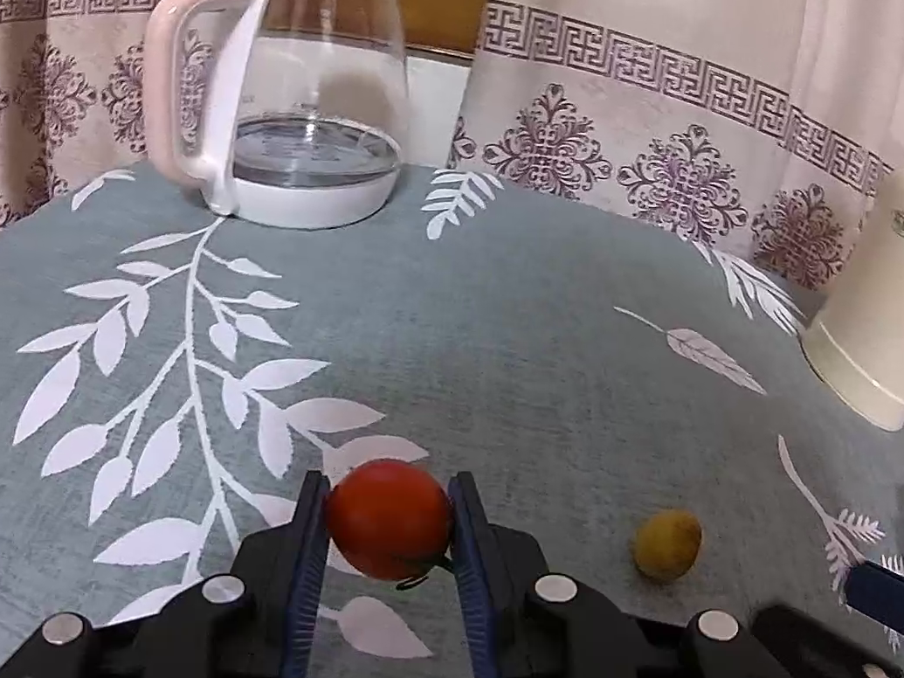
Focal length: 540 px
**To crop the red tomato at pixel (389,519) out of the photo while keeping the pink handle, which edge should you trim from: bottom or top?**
bottom

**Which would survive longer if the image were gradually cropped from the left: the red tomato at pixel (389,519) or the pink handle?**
the red tomato

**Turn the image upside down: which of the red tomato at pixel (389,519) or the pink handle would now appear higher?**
the red tomato

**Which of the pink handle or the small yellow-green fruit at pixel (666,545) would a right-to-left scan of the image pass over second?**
the pink handle

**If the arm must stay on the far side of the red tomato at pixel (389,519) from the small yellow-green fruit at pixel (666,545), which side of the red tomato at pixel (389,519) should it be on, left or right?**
left

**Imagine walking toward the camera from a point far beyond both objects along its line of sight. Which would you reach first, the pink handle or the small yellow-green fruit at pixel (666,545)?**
the pink handle

